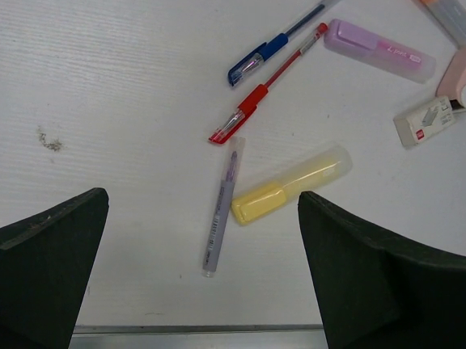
In the camera image, is it false that the white eraser isn't on the yellow marker seen at (330, 165)'s left?
no
To put the white eraser at the image centre by sliding the object itself, should it move right or left?
left
If the robot collected items in top-down order as shown in the photo, which of the white eraser or the purple marker seen at (351, 41) would be collected later?
the white eraser
In an image editor, if I drag the gripper horizontally until it overlaps the purple marker seen at (351, 41), which direction, left or right, do I drag?
right
Which vertical edge of the picture, right or left, is furthest from the purple marker seen at (351, 41)?
left
